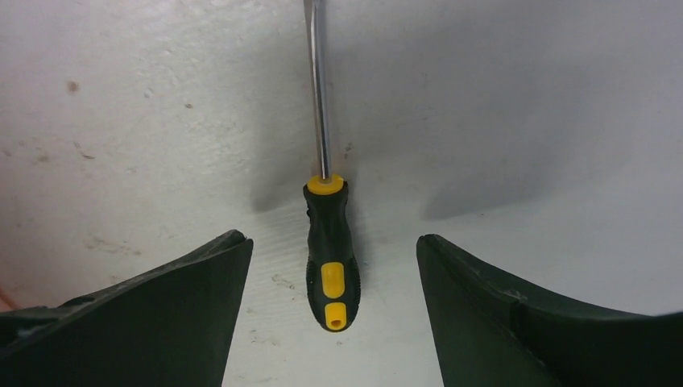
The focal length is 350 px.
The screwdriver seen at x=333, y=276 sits 19 mm from the gripper's fingertips.
